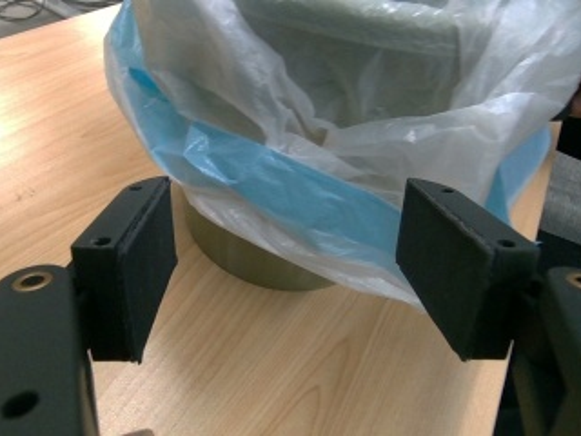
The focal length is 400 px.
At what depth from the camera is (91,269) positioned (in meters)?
0.07

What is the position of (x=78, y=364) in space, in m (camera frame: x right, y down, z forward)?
(-0.031, 0.021, 0.055)

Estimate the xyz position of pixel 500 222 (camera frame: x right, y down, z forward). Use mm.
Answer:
(45, 1, 88)

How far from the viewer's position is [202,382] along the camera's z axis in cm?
23.0

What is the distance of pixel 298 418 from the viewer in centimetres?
22.7

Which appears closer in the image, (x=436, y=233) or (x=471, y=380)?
(x=436, y=233)

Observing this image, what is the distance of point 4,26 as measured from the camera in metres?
1.63

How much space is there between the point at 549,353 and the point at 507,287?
0.01 metres

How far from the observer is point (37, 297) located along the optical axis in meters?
0.07

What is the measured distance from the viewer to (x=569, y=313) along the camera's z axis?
0.216ft

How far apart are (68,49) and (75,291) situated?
1.588 feet

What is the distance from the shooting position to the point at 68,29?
47.9cm

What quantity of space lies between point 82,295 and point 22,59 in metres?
0.47

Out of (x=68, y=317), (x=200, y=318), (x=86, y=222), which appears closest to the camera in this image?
(x=68, y=317)

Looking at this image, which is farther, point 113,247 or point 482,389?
point 482,389

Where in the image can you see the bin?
[262, 260]

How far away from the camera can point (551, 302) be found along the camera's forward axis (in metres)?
0.07

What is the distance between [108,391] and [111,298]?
178mm
